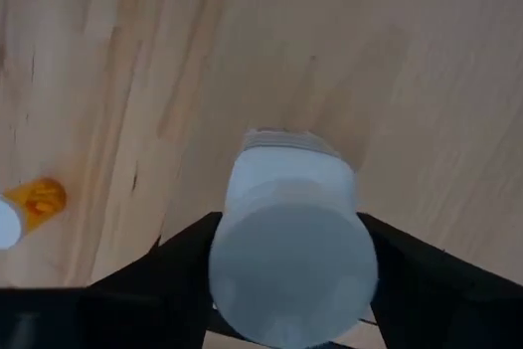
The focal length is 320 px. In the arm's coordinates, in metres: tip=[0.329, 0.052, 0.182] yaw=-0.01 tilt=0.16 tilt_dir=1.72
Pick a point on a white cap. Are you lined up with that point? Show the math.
White cap: at (291, 256)
Going straight down, the gripper lands at: (293, 230)
Gap right in the image: about -0.002 m
Gap up in the image: about 0.007 m (measured parallel to the ground, though from here the point appears below the landing spot)
Image right, in the arm's axes = (cos(yaw), sin(yaw)) = (cos(-0.01), sin(-0.01)) = (1.000, -0.010)
Image up, in the arm's axes = (-sin(yaw), cos(yaw)) = (0.010, 1.000)
Move = gap right * image right + gap up * image up = -0.002 * (1.000, -0.010) + 0.007 * (0.010, 1.000) = (-0.002, 0.007) m
Goal = tip + move = (0.329, 0.052) + (-0.002, 0.007) = (0.327, 0.059) m
Length of the move = sqrt((-0.002)^2 + 0.007^2) = 0.007 m
Lined up (within 0.02 m)? 0.007 < 0.02, so yes
